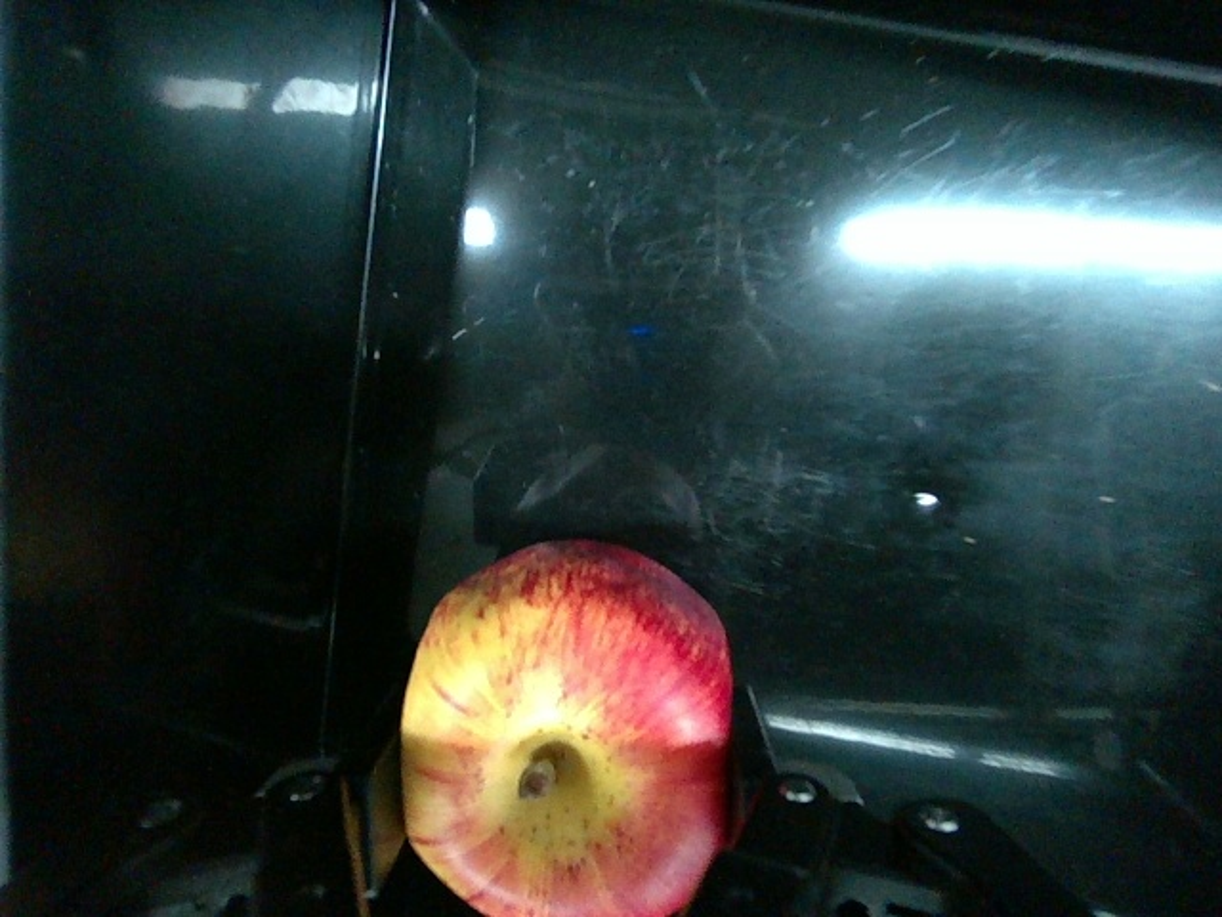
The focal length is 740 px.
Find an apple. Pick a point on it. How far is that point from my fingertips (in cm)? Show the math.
Where the fingertips would meet: pixel (570, 746), depth: about 16.4 cm
Apple: pixel (566, 702), depth: about 12.5 cm
Forward = object depth - fingertip depth = 12.5 - 16.4 = -3.9 cm
Right of the fingertips: about 0.2 cm
Down from the fingertips: about -2.2 cm
Distance = sqrt(forward^2 + right^2 + down^2) = sqrt((-3.9)^2 + 0.2^2 + (-2.2)^2) = 4.5 cm
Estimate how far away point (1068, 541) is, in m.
0.186
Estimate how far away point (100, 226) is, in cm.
10.4
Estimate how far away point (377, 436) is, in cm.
19.1
